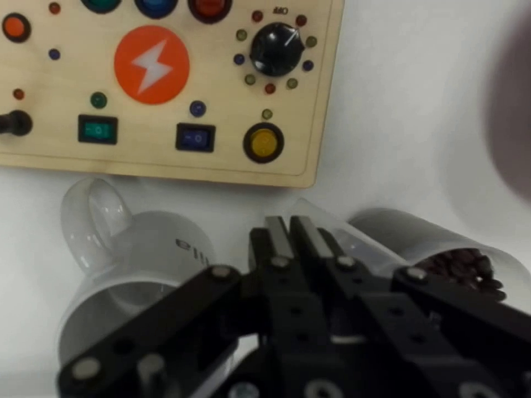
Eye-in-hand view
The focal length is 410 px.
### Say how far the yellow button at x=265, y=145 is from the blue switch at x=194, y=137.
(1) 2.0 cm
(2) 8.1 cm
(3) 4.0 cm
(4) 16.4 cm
(3) 4.0 cm

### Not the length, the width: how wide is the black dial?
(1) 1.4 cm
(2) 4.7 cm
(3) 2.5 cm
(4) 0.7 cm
(3) 2.5 cm

